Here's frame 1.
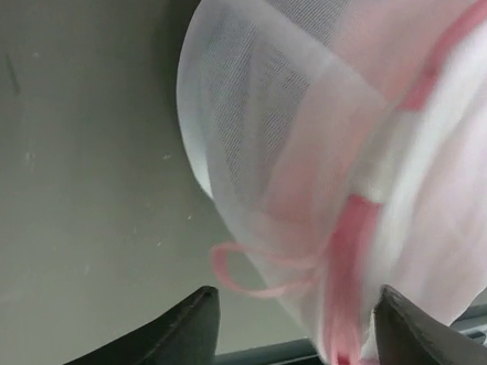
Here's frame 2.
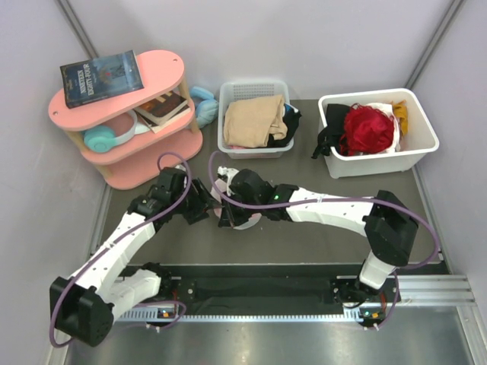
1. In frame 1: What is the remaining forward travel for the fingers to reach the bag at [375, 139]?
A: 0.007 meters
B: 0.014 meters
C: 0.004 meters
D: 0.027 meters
D
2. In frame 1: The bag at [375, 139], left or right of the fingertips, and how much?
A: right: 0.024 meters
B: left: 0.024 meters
A
